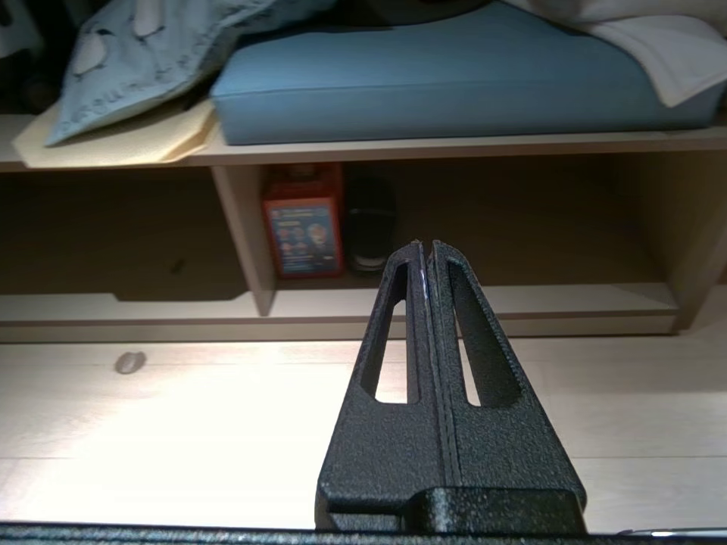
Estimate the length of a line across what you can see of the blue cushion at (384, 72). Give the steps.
Actual size ≈ 58.5 cm
Endpoints: (219, 78), (638, 64)
Size in pixels = sqrt((638 - 219)^2 + (78 - 64)^2) = 419 px
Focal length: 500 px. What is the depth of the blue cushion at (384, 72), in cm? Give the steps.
Distance from the camera = focal length * actual size / size in pixels = 500 * 58.5 / 419 = 69.8 cm
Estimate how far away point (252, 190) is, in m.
0.867
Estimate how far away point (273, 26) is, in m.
0.762
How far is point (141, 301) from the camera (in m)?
1.009
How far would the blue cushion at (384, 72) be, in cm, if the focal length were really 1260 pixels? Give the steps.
Distance from the camera = focal length * actual size / size in pixels = 1260 * 58.5 / 419 = 175.9 cm
